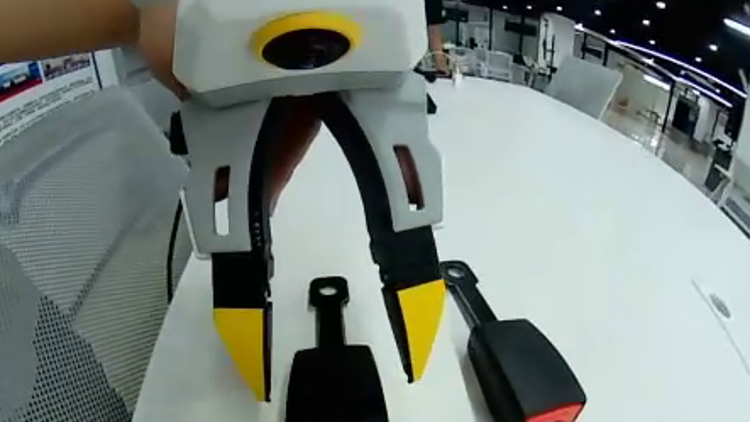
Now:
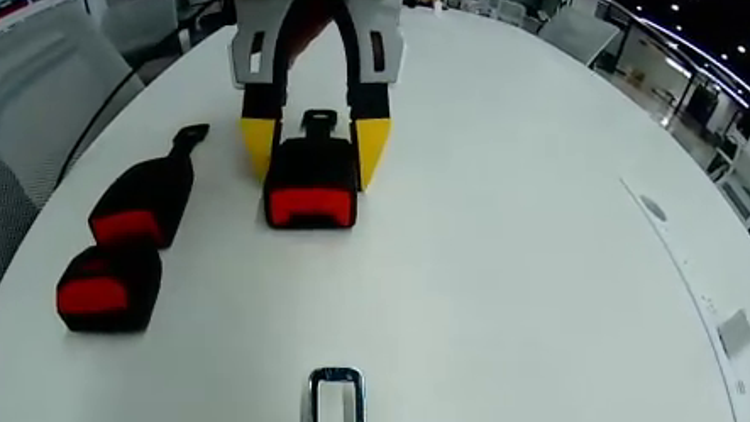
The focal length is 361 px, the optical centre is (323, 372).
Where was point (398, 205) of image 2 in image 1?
hidden
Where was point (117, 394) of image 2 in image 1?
out of view
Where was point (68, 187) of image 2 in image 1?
[173, 342]
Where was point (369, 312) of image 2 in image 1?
out of view
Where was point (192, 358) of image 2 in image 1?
out of view
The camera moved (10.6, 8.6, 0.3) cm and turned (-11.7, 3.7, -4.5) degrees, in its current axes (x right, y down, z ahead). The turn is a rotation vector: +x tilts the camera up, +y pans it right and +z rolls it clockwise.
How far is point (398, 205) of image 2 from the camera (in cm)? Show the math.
Same point in image 1: hidden, so can't triangulate
Depth by eye ≈ 21.4 cm
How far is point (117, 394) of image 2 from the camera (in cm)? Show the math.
Same point in image 1: out of view, so can't triangulate
Depth by eye ≈ 15.1 cm
